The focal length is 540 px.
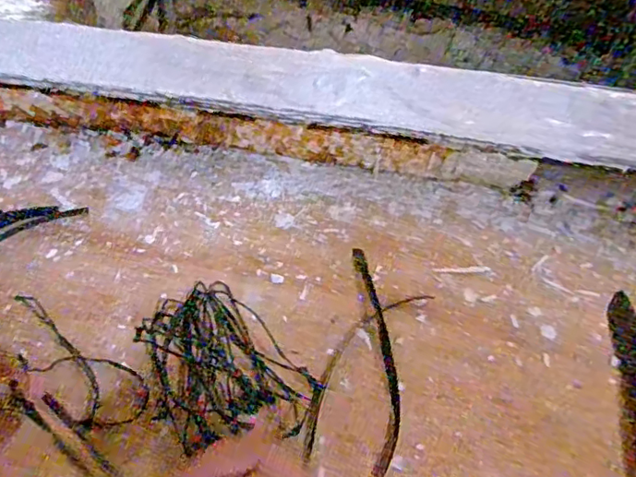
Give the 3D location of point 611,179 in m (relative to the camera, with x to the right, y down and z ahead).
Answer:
(0.286, -0.060, 0.589)

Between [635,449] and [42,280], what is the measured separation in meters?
0.464

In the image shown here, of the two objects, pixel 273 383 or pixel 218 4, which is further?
pixel 218 4

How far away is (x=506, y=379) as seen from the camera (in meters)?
0.446

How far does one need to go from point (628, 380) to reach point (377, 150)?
27.9 centimetres

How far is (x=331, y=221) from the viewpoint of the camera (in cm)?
52.1

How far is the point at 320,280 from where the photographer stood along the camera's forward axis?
475mm

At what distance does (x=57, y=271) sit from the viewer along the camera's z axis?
0.431m

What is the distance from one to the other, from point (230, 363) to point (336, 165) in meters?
0.251

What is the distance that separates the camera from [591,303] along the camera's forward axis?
50.7 cm

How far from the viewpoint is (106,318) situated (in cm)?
41.3

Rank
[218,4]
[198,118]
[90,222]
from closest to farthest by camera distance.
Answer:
[90,222]
[198,118]
[218,4]

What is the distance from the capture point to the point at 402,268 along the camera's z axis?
1.635 feet

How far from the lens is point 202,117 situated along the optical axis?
0.531 meters

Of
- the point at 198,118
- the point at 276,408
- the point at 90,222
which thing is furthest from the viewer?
the point at 198,118

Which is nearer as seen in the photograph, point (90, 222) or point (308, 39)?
point (90, 222)

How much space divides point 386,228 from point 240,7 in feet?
3.837

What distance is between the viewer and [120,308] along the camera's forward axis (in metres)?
0.421

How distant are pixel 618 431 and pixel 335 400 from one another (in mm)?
206

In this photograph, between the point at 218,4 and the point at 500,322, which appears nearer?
the point at 500,322

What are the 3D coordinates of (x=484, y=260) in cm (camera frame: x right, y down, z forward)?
(14.7, 1.9, 52.2)

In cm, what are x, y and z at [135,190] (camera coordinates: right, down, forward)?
(-18.2, -4.8, 50.9)

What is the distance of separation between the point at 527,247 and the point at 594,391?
5.50 inches
